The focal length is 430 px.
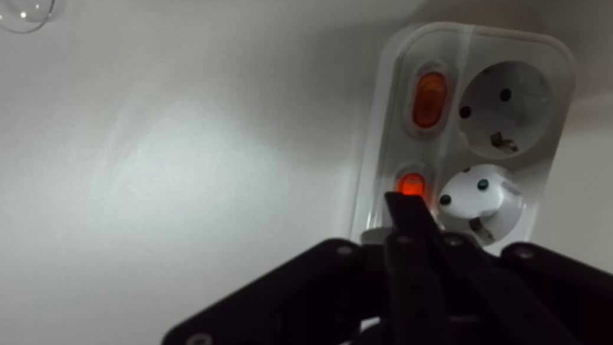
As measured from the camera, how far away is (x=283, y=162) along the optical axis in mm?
219

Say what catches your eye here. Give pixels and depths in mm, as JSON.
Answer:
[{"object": "end switch", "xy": [430, 100], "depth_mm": 165}]

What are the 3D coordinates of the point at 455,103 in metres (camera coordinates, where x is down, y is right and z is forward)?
(-0.027, 0.058, 0.164)

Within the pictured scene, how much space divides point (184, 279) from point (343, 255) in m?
0.15

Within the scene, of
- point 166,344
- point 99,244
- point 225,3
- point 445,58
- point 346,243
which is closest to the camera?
point 166,344

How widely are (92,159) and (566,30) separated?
23.7 cm

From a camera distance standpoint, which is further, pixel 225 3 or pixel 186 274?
pixel 186 274

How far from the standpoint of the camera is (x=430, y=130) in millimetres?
169

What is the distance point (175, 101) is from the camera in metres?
0.21

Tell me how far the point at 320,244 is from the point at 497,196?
0.322 ft

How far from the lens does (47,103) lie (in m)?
0.21

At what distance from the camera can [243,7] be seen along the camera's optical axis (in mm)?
194

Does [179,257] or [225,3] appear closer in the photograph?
[225,3]

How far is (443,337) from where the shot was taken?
3.09 inches

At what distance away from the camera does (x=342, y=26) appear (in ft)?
0.64

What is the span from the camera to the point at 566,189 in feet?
0.73

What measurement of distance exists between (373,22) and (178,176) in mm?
120

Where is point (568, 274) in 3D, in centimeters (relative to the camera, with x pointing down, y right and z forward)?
(2.6, 6.7, 10.8)
